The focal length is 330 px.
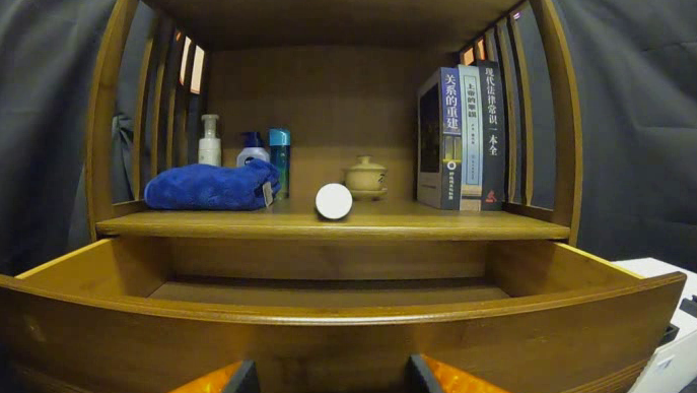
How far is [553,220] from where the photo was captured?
0.363 meters

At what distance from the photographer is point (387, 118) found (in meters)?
0.662

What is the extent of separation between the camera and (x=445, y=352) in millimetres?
141

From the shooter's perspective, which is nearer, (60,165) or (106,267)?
(106,267)

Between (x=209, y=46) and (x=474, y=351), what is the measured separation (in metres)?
0.725

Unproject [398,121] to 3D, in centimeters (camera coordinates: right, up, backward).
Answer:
(10.2, 17.8, -66.3)

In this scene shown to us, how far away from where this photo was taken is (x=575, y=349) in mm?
149

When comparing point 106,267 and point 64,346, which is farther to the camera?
point 106,267

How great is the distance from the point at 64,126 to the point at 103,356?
91.9cm

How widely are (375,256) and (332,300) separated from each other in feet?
0.362

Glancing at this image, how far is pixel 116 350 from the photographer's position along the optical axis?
0.424 ft

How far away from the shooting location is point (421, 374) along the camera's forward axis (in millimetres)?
119

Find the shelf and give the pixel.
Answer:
(333, 218)

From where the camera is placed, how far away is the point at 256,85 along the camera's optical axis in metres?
0.637

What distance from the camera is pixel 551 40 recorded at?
13.09 inches

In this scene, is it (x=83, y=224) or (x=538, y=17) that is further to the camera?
(x=83, y=224)

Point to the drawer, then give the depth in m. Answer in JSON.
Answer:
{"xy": [323, 343], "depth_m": 0.136}

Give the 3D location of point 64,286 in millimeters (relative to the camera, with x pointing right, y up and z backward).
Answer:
(-254, -83, -206)

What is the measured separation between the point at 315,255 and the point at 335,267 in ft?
0.121
